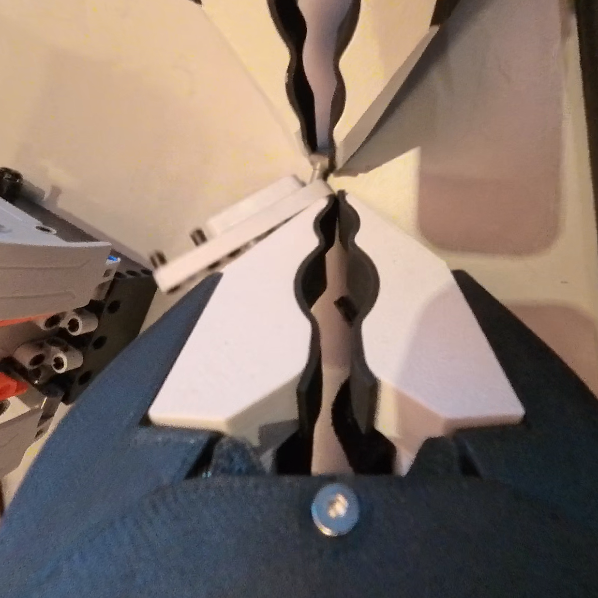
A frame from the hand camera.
Order the surface at (56, 430) and the cream table seen at (26, 55) by distance to the camera: which is closest? Tell me briefly.
The surface at (56, 430), by the look of it.
Does the surface at (473, 395) fall at a range of less than 3.2 cm from the camera? Write 1 for yes and 0 for no.
0
What's the z-distance of the surface at (153, 185) from the camera? Tell me briefly.
It's roughly 17.8 cm from the lens.
depth of the surface at (32, 88)
Tell me briefly.
It's roughly 19.7 cm from the lens.
Can you estimate how far the surface at (56, 430) is from the surface at (473, 395)? Tell me briefly.
About 6.8 cm apart.
If I drew a straight line from the surface at (553, 101) to the cream table seen at (26, 55), how long would it be? Tell me briefly.
Looks like 24.5 cm.
Give me the depth of the surface at (553, 101). Tell me briefly.
11.6 cm, roughly.
If I'm looking through this camera, how far away is the surface at (340, 95)? Tell me briefly.
It's about 11.2 cm away.
